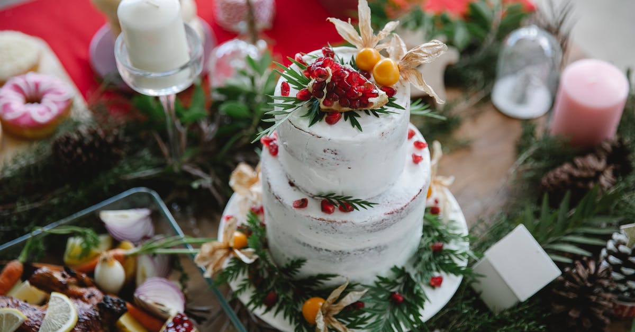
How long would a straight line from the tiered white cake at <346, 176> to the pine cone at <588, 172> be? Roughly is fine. Around 311 mm.
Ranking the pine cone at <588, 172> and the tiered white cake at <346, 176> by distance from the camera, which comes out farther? The pine cone.
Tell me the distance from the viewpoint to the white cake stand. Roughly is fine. Around 835 mm.
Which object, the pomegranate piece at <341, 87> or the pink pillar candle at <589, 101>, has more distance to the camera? The pink pillar candle.
